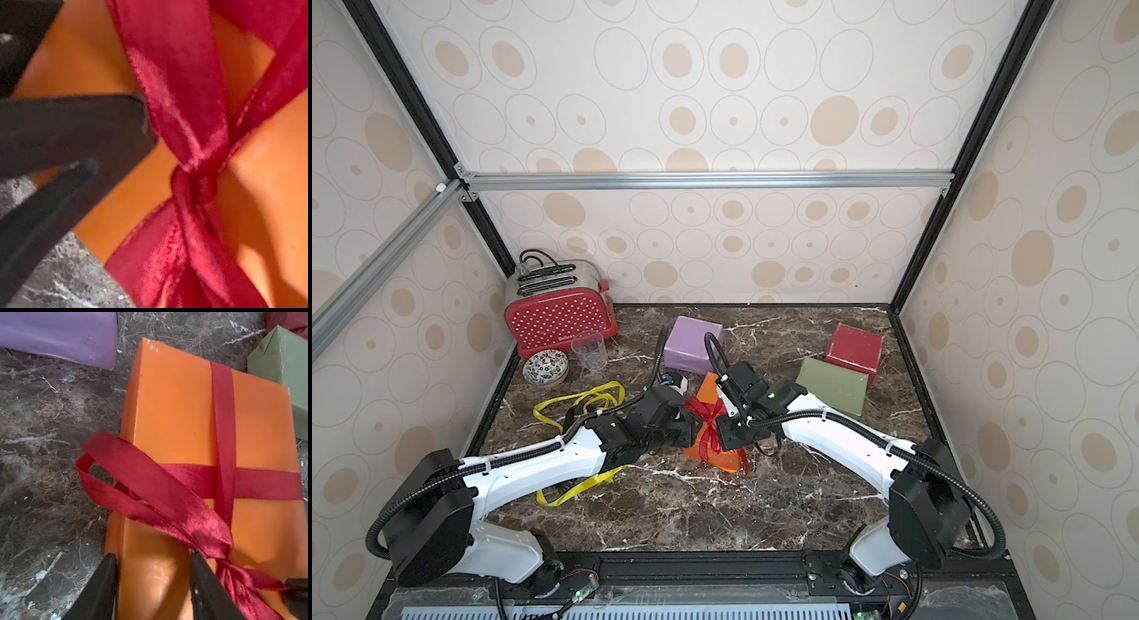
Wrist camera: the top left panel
> Is the red ribbon bow near column 198, row 176 in front of the spot at column 52, row 54, as seen from the camera? Write 1 for yes and 0 for no.
1
> Is the spot at column 283, row 171 further back in the scene than the spot at column 134, row 223? Write 1 for yes and 0 for no.
0
> how much behind the spot at column 238, row 286 is the spot at column 54, row 57
I need it in cm.
3.3
